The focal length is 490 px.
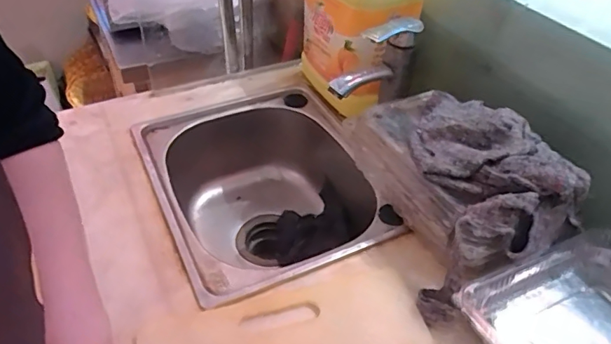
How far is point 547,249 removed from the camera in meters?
0.54

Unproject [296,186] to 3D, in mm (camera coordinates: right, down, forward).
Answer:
(-17, 26, 889)

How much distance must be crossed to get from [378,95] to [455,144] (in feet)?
0.67

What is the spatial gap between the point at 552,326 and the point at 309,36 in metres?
0.57

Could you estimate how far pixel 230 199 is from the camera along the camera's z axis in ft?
2.88

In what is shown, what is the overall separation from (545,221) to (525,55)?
224 mm

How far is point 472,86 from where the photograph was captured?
0.70m

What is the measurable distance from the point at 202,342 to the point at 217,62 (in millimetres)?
580

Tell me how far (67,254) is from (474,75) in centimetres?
56.3

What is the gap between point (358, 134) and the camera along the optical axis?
650mm

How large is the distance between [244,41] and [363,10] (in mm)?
309

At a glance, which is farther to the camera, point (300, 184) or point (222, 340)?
point (300, 184)

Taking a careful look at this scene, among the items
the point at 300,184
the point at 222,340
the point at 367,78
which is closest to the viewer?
the point at 222,340

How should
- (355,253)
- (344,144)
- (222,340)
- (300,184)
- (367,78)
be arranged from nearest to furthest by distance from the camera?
(222,340) < (355,253) < (367,78) < (344,144) < (300,184)

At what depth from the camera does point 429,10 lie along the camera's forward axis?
741mm

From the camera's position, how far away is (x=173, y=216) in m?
0.64

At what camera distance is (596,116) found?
0.56 metres

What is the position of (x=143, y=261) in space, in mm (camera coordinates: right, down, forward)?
(-194, 107, 588)

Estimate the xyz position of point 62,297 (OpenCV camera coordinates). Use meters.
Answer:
(-0.171, 0.088, 0.345)

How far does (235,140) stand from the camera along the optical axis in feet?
2.86

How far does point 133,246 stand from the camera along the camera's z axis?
60.8 cm

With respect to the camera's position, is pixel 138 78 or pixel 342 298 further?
pixel 138 78

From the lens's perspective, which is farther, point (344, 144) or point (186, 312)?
point (344, 144)
